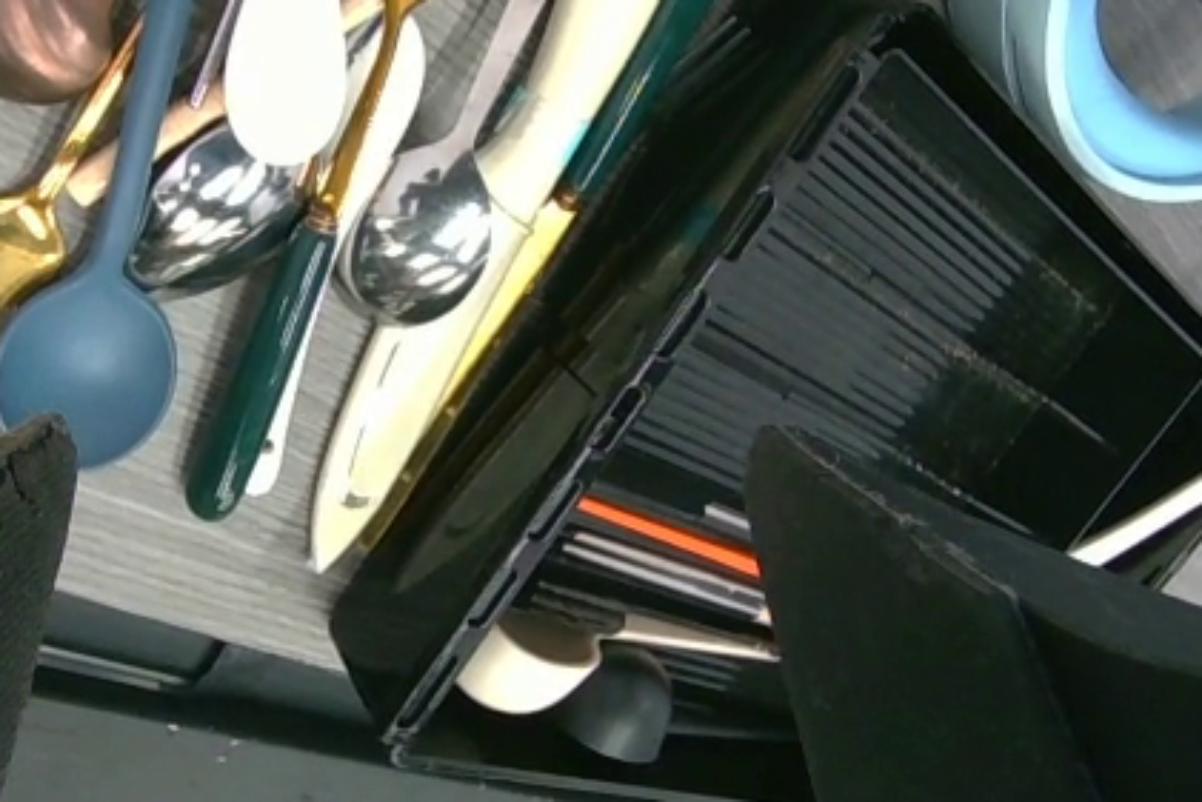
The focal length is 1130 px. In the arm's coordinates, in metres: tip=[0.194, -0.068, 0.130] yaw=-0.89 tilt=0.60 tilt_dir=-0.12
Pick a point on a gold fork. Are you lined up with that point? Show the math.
Gold fork: at (1, 249)
Spot straight below the gripper: (192, 176)
Gap right in the image: about -0.040 m
Gap up in the image: about -0.011 m
Image right, in the arm's axes = (cos(yaw), sin(yaw)) = (cos(-0.89), sin(-0.89)) = (0.629, -0.777)
Image up, in the arm's axes = (-sin(yaw), cos(yaw)) = (0.777, 0.629)
Move = gap right * image right + gap up * image up = -0.040 * (0.629, -0.777) + (-0.011) * (0.777, 0.629) = (-0.034, 0.024) m
Goal = tip + move = (0.194, -0.068) + (-0.034, 0.024) = (0.160, -0.044) m
Distance to move = sqrt((-0.034)^2 + 0.024^2) = 0.042 m
Lined up (within 0.02 m)? 0.042 >= 0.02, so no
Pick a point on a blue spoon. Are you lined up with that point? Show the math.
Blue spoon: at (84, 355)
Spot straight below the gripper: (192, 176)
Gap right in the image: about -0.028 m
Gap up in the image: about -0.036 m
Image right, in the arm's axes = (cos(yaw), sin(yaw)) = (cos(-0.89), sin(-0.89)) = (0.629, -0.777)
Image up, in the arm's axes = (-sin(yaw), cos(yaw)) = (0.777, 0.629)
Move = gap right * image right + gap up * image up = -0.028 * (0.629, -0.777) + (-0.036) * (0.777, 0.629) = (-0.046, -0.001) m
Goal = tip + move = (0.194, -0.068) + (-0.046, -0.001) = (0.148, -0.069) m
Distance to move = sqrt((-0.046)^2 + (-0.001)^2) = 0.046 m
Lined up (within 0.02 m)? 0.046 >= 0.02, so no
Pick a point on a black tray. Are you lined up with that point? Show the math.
Black tray: at (837, 249)
Spot straight below the gripper: (192, 176)
Gap right in the image: about 0.197 m
Gap up in the image: about -0.057 m
Image right, in the arm's axes = (cos(yaw), sin(yaw)) = (cos(-0.89), sin(-0.89)) = (0.629, -0.777)
Image up, in the arm's axes = (-sin(yaw), cos(yaw)) = (0.777, 0.629)
Move = gap right * image right + gap up * image up = 0.197 * (0.629, -0.777) + (-0.057) * (0.777, 0.629) = (0.080, -0.189) m
Goal = tip + move = (0.194, -0.068) + (0.080, -0.189) = (0.274, -0.257) m
Distance to move = sqrt(0.080^2 + (-0.189)^2) = 0.205 m
Lined up (within 0.02 m)? 0.205 >= 0.02, so no
